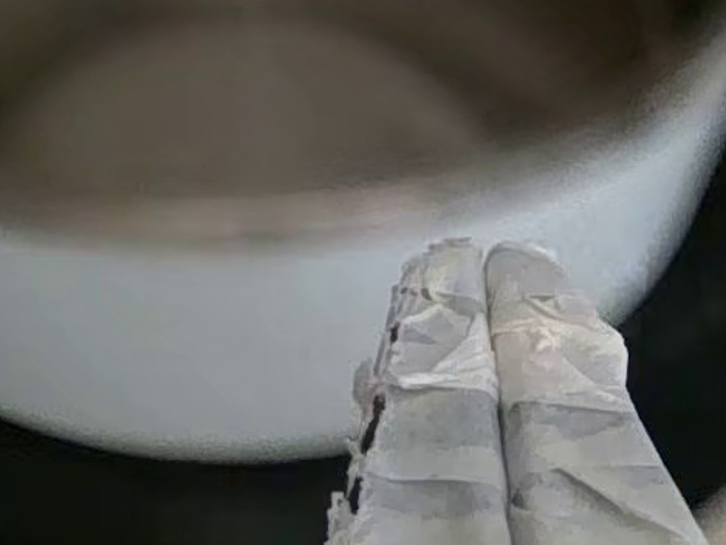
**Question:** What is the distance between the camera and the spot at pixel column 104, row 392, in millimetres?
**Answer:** roughly 254 mm

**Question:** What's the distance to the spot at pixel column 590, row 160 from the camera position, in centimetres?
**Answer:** roughly 22.2 cm

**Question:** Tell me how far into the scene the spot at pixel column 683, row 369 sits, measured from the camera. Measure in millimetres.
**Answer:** roughly 321 mm

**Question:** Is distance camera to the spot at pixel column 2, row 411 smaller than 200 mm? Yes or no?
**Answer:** no

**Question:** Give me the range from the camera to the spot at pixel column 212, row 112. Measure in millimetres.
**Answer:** roughly 386 mm

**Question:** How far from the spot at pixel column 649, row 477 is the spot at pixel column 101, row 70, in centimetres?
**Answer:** roughly 33.9 cm

